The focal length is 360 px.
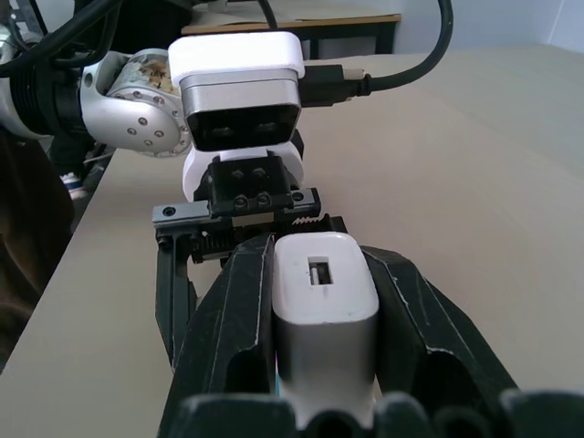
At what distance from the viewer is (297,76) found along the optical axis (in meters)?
0.128

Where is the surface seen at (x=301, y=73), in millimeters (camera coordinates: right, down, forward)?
(5, -51, 127)

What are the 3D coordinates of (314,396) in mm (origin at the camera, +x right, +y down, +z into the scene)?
(6, 39, 79)

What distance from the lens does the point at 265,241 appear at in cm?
8.7

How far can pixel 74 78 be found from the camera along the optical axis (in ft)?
0.749

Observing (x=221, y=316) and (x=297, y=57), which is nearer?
(x=221, y=316)

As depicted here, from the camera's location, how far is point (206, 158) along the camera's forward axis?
17.5 cm

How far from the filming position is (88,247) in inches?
9.94

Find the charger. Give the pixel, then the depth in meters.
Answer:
[327, 316], 0.071 meters

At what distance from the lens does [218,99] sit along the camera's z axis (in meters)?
0.119

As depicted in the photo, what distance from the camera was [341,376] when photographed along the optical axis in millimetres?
76

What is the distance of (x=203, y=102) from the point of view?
0.390ft

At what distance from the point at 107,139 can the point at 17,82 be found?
0.195 feet

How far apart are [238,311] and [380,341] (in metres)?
0.032

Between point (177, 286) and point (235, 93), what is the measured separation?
7.3cm

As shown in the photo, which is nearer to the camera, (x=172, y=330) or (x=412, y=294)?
(x=412, y=294)

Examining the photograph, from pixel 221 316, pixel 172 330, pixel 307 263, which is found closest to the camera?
pixel 221 316

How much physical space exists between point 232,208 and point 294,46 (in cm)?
6.7
